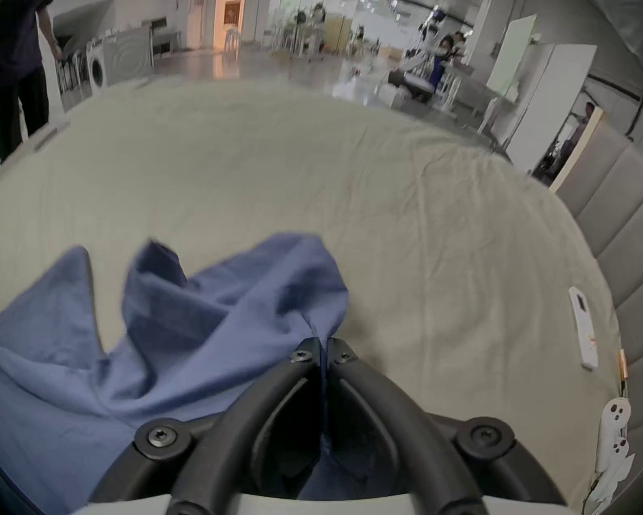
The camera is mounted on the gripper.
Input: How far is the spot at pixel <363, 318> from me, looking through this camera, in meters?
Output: 0.183 meters.
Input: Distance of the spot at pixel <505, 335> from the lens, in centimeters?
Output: 18.9 centimeters.
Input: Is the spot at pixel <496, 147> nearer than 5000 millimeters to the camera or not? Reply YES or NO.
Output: YES.
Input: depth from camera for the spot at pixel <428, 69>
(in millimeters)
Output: 2453 millimeters.
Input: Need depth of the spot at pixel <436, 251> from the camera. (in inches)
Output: 9.5 inches.
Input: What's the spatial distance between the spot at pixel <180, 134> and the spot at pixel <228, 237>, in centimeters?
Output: 25.6 centimeters.
